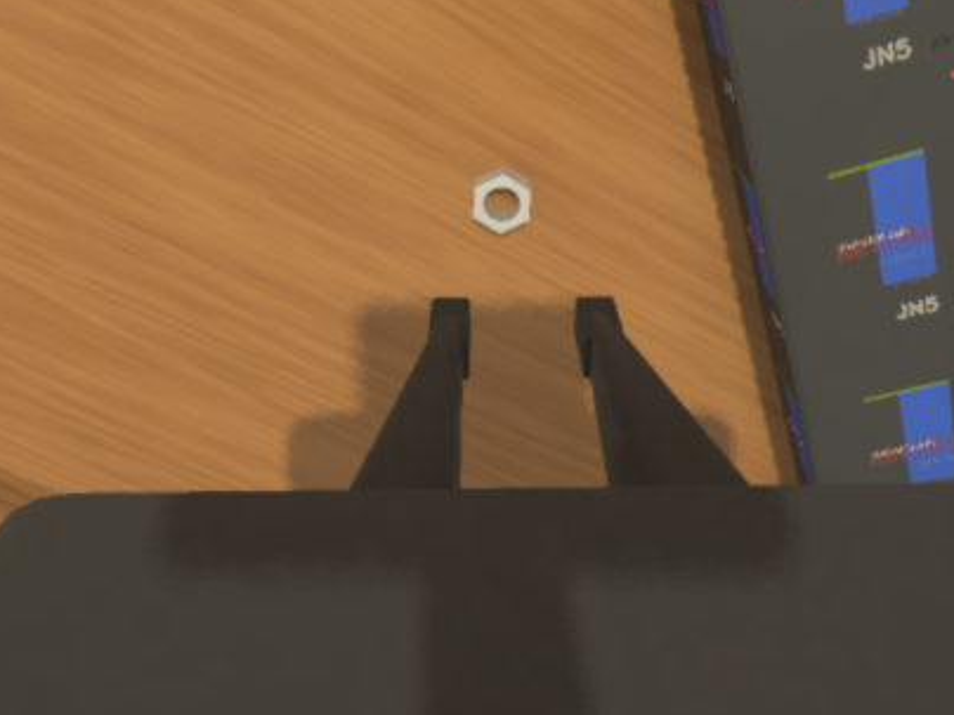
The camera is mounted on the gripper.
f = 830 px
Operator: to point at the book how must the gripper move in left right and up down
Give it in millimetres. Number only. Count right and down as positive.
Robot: (+95, -26)
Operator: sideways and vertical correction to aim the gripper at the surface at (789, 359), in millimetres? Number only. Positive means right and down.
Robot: (+78, +38)
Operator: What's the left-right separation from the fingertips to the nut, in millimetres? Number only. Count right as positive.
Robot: -4
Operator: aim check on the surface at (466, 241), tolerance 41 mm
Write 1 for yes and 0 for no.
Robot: 1
